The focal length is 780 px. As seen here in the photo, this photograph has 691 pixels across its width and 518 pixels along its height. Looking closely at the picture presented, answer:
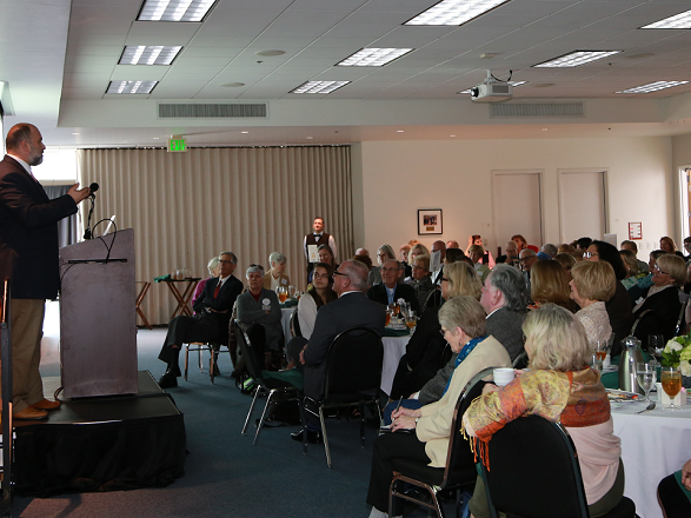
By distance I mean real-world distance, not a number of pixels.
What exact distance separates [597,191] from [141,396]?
12493 millimetres

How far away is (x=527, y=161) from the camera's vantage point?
15.5 metres

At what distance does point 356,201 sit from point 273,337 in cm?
779

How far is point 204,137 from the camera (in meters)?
13.5

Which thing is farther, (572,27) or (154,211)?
(154,211)

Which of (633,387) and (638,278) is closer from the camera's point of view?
(633,387)

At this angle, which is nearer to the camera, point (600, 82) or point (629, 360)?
point (629, 360)

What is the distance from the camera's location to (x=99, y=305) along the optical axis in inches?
212

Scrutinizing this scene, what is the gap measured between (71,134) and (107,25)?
5403 millimetres

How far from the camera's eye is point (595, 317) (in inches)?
178

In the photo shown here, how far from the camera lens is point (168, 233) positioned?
1471 cm

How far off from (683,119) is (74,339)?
11608 millimetres

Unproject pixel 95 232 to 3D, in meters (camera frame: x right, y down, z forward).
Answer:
(-4.69, -0.50, 14.94)

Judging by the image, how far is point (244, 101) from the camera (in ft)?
40.3

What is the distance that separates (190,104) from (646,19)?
687 cm

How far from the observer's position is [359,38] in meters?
8.49

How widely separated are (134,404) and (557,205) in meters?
12.0

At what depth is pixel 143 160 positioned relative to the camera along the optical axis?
14482mm

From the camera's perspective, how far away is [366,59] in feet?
31.7

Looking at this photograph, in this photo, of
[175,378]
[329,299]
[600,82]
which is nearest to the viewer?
[329,299]

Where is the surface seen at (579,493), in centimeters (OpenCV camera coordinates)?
(75, 75, 246)

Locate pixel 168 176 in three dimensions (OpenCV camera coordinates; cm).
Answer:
(-327, -154, 1466)

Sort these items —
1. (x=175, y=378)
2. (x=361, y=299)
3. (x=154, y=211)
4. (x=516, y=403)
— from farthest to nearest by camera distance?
1. (x=154, y=211)
2. (x=175, y=378)
3. (x=361, y=299)
4. (x=516, y=403)
